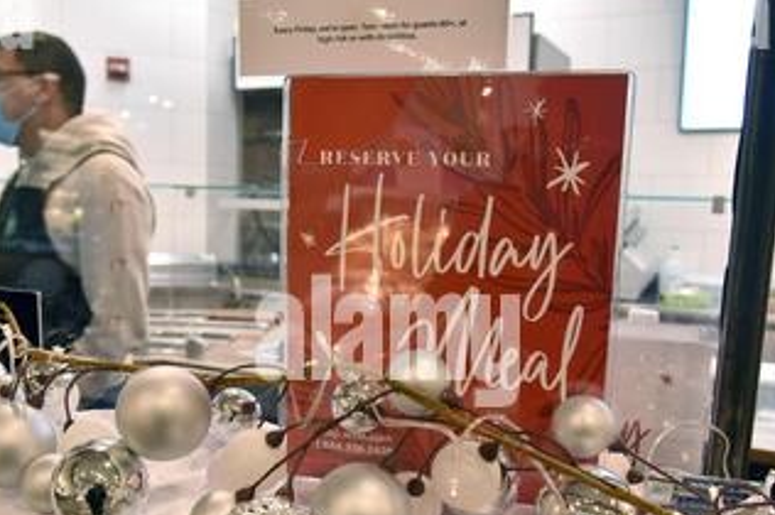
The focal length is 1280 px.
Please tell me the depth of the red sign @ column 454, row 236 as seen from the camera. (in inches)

36.2 inches

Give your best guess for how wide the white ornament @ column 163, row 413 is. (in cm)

6.3 centimetres

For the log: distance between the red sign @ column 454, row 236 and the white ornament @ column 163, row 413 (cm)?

24.2 centimetres

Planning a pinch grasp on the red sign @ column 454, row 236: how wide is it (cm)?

25.6 centimetres

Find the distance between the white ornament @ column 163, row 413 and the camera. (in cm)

86.3 centimetres

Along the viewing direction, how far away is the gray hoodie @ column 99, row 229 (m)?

2.226 metres

